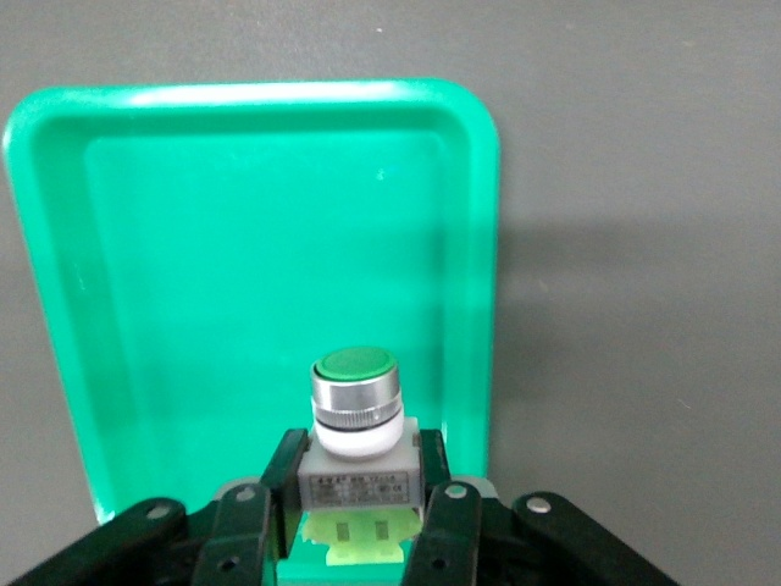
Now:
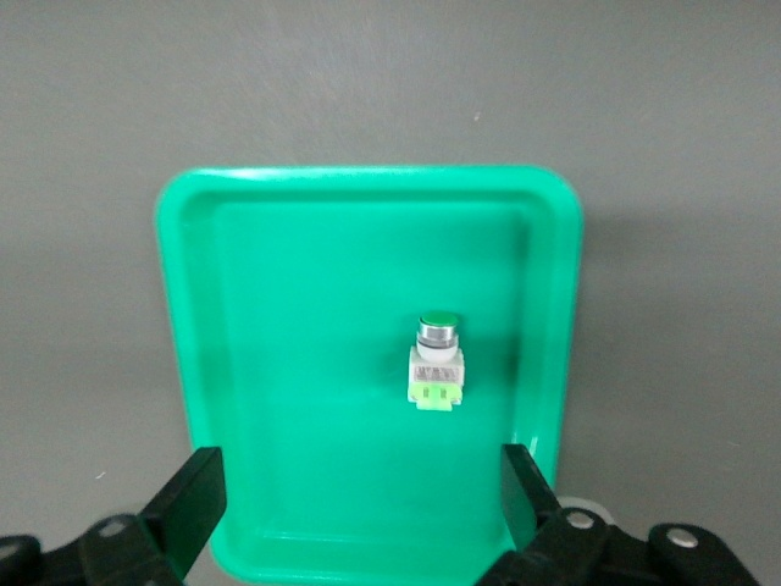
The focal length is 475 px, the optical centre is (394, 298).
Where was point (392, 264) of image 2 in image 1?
[294, 206]
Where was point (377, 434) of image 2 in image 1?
[292, 405]
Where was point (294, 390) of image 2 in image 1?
[194, 357]
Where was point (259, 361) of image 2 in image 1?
[151, 326]
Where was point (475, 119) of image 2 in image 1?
[377, 31]
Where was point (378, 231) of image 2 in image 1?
[276, 167]
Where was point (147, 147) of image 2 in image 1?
out of view
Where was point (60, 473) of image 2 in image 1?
out of view
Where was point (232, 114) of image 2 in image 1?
[95, 28]
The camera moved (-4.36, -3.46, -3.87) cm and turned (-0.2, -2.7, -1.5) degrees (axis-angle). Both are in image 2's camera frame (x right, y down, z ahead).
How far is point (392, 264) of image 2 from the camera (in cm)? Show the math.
Match in image 1: (294, 206)
Lens distortion: small
With the camera's turn undone = (294, 206) rotated by (0.2, 2.7, 1.5) degrees = (320, 203)
Disparity in x = 320 - 392 = -72 px
Pixels from centre = 320 - 394 = -74 px
Depth = (focal length * move right - pixels from centre * move ahead) / disparity = (475 * (-4.36) - (-74) * (-3.87)) / (-72) = (-2071 - 286.38) / (-72) = -2357.38 / (-72) = 32.7 cm
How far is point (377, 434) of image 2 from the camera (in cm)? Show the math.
Match in image 1: (292, 405)
Lens distortion: small
With the camera's turn undone = (292, 405) rotated by (0.2, 2.7, 1.5) degrees = (313, 400)
Disparity in x = 313 - 377 = -64 px
Pixels from centre = 313 - 394 = -81 px
Depth = (focal length * move right - pixels from centre * move ahead) / disparity = (475 * (-4.36) - (-81) * (-3.87)) / (-64) = (-2071 - 313.47) / (-64) = -2384.47 / (-64) = 37.3 cm
